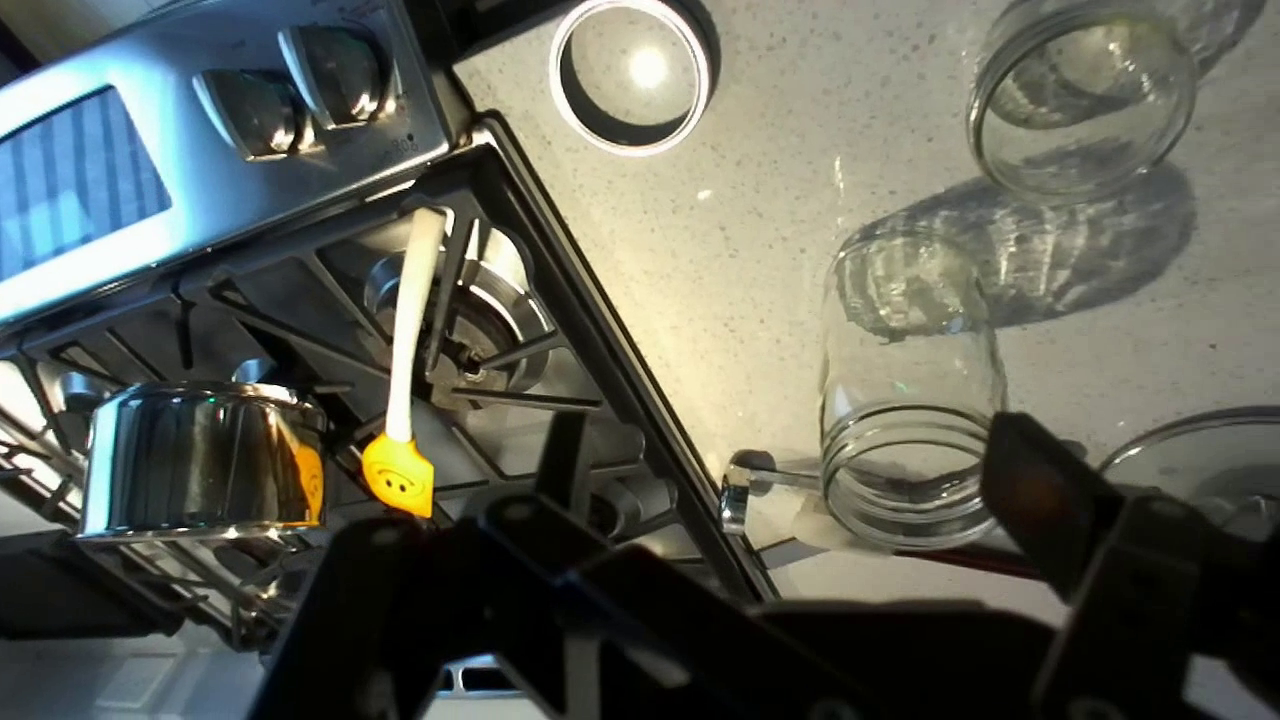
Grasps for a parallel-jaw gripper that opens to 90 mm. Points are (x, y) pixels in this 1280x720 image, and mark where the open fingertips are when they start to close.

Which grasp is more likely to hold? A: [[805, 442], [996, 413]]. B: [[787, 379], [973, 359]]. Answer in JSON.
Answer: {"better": "A", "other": "slips"}

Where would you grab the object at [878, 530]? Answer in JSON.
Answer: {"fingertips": [[802, 438], [985, 433]]}

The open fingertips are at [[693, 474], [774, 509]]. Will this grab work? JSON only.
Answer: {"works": true}

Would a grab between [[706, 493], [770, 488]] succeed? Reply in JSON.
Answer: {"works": true}

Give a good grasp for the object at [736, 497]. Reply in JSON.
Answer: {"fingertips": [[712, 490], [763, 489]]}

